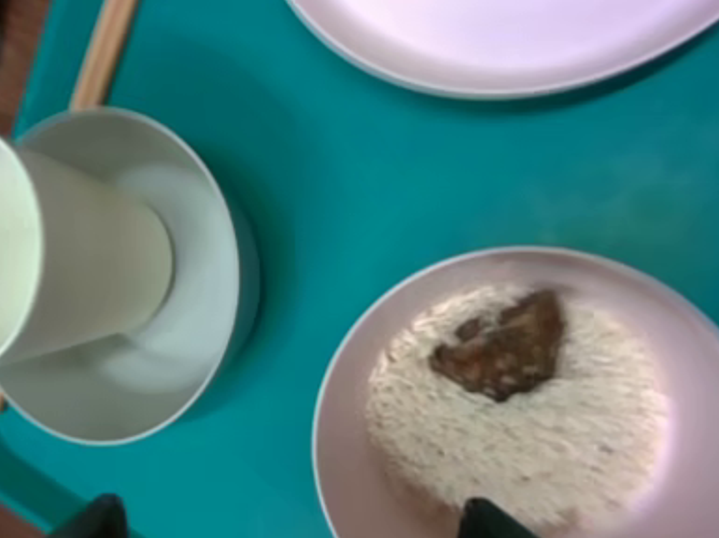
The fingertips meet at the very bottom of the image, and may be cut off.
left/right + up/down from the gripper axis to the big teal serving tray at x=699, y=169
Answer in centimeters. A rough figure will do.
right 13 centimeters; up 3 centimeters
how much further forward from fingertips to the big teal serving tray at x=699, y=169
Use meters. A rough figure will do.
0.12 meters
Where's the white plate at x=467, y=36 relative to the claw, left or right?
right
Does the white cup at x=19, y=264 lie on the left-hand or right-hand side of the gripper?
left
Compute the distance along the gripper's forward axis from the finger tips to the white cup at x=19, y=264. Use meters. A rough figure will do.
0.09 meters
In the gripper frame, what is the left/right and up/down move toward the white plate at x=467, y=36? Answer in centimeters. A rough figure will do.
right 6 centimeters; up 7 centimeters
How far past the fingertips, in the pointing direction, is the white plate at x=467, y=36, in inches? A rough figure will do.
6 inches
